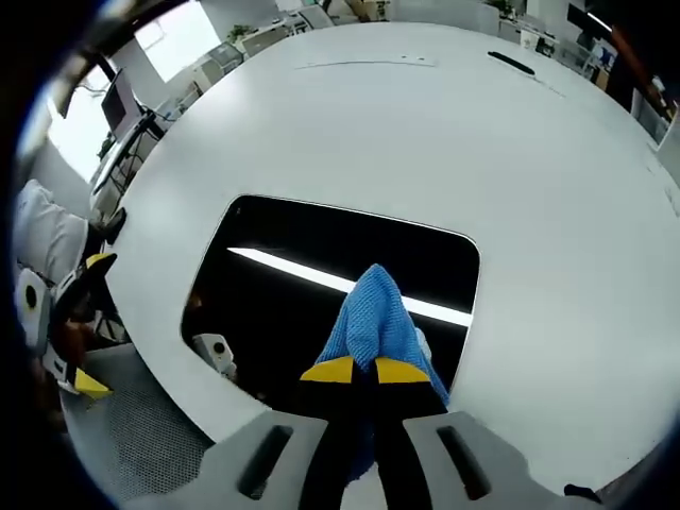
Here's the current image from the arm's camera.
Any idea how far the surface at (185, 398) is from the surface at (532, 245)? Roughly is fine. -> Approximately 333 millimetres.
Any idea how far the surface at (335, 92) is from the surface at (343, 188)? Roughly is fine. -> Approximately 188 millimetres.
Any idea how far the surface at (435, 163) is from the surface at (352, 105)? Roughly is fine. -> Approximately 138 millimetres.
